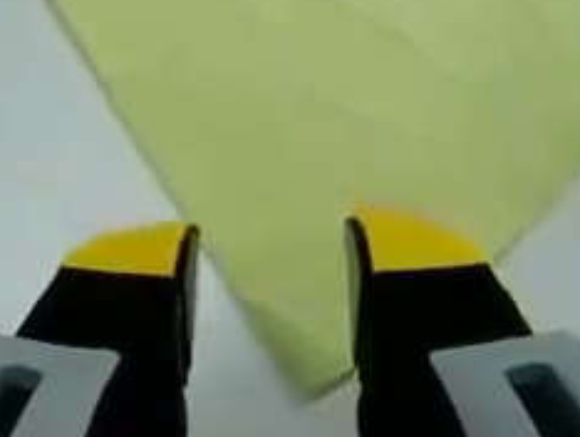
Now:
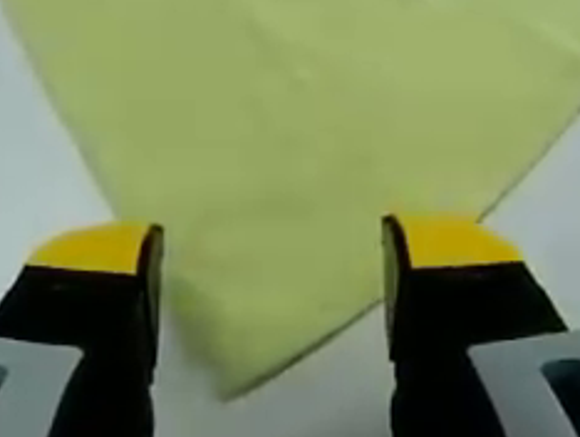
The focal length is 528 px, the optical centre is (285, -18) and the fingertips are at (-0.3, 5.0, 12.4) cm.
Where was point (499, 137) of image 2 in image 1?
[512, 191]
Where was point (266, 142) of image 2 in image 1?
[319, 193]
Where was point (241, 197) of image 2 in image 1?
[300, 238]
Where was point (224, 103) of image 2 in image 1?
[285, 160]
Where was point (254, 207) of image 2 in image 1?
[310, 246]
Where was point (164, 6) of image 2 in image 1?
[234, 78]
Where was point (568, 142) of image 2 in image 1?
[571, 194]
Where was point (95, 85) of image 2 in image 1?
[180, 148]
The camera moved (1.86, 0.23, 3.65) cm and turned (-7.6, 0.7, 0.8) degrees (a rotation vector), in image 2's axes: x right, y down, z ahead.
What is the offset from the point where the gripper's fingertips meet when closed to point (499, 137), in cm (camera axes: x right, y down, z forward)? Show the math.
In image 1: (512, 191)
Lens distortion: too large to triangulate
Depth by eye ≈ 16.4 cm
Right of the camera ≈ 7.3 cm
Down from the camera ≈ 5.3 cm
From the fingertips = (right, down, depth) - fingertips = (7.3, 5.3, 16.4) - (-0.3, 5.0, 12.4) = (7.6, 0.3, 4.0) cm
Between the fingers? no
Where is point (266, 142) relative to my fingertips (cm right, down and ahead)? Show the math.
In image 1: (319, 193)
Lens distortion: too large to triangulate
Depth by eye ≈ 15.6 cm
Right of the camera ≈ -0.6 cm
Down from the camera ≈ 4.9 cm
From the fingertips = (right, down, depth) - fingertips = (-0.6, 4.9, 15.6) - (-0.3, 5.0, 12.4) = (-0.3, -0.1, 3.2) cm
Between the fingers? no
